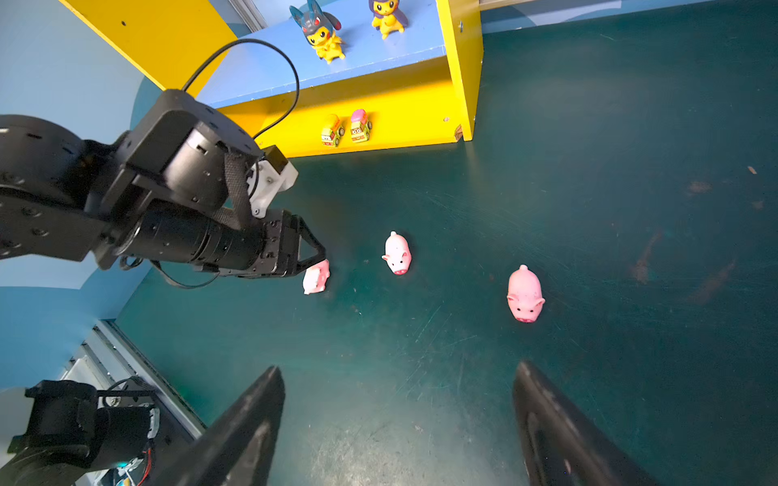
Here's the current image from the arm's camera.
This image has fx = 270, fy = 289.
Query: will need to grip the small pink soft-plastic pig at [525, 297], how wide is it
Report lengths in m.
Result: ~0.034 m
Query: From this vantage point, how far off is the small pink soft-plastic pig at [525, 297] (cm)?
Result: ~27.1 cm
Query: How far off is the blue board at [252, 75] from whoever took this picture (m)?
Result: ~0.480 m
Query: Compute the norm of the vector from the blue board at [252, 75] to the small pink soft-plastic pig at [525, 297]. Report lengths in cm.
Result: ~53.4 cm
